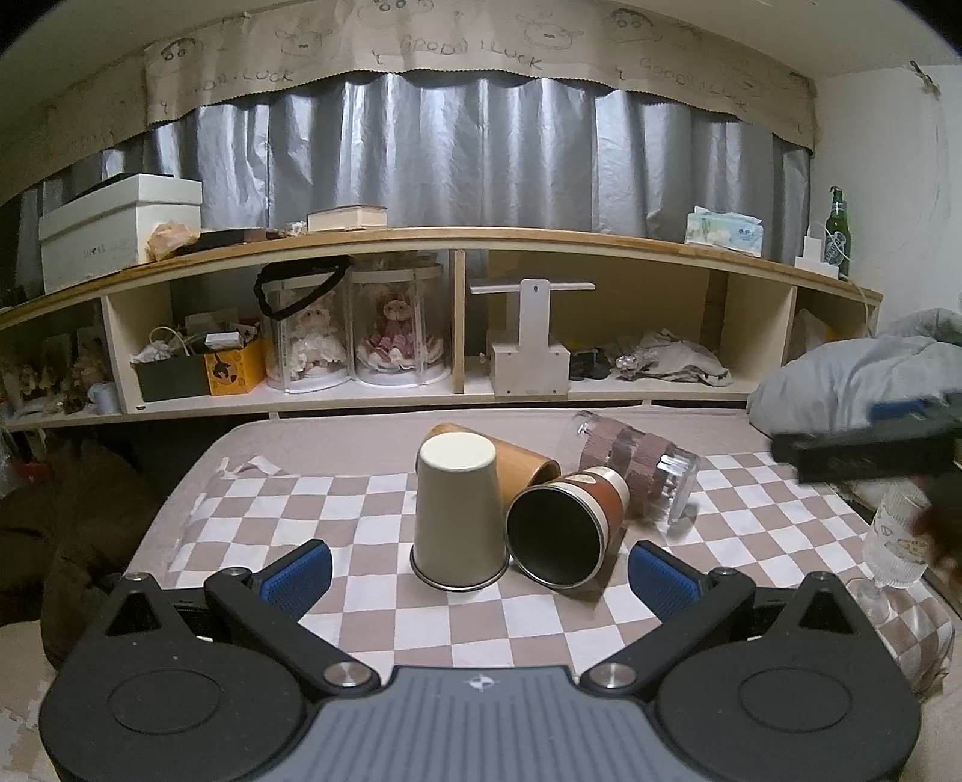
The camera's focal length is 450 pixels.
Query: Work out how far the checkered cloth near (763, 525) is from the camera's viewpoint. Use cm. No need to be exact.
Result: 39
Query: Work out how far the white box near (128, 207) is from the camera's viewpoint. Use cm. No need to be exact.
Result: 54
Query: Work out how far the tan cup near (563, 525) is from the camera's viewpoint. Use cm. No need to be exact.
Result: 34
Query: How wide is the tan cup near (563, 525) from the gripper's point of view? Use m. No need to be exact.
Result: 0.10
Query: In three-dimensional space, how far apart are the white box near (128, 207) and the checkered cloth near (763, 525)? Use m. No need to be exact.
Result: 1.07
